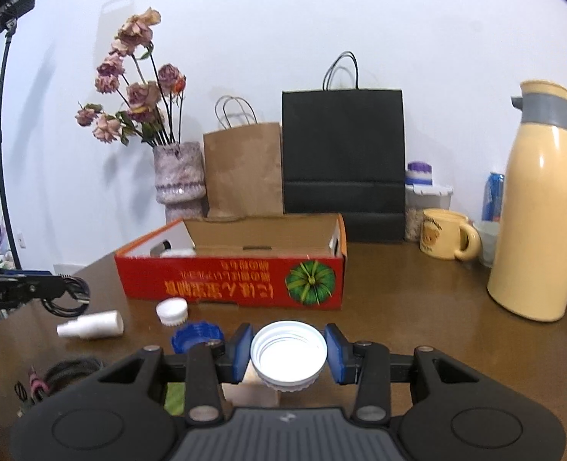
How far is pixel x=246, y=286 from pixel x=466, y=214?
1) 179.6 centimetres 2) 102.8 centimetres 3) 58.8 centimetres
3
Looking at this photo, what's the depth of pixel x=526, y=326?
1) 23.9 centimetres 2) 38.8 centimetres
1
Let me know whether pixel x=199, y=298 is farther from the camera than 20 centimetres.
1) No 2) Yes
2
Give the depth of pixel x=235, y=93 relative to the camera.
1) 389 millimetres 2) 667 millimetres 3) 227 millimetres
2
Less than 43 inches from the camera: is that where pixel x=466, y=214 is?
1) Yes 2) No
1
